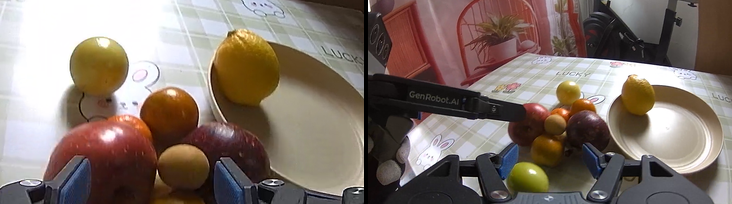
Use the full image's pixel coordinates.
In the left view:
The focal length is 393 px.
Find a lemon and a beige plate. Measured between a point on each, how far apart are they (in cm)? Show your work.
Lemon: at (246, 66), depth ≈ 32.2 cm
Beige plate: at (331, 132), depth ≈ 34.8 cm
Difference in the image plane ≈ 11.5 cm
Depth difference = 34.8 - 32.2 = 2.6 cm
Distance = √(difference in the image plane² + depth difference²) = √(11.5² + 2.6²) = 11.8 cm
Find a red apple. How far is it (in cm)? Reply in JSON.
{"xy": [105, 169], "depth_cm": 19.0}
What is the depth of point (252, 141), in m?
0.236
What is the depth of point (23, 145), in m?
0.250
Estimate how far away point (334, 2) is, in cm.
69.8
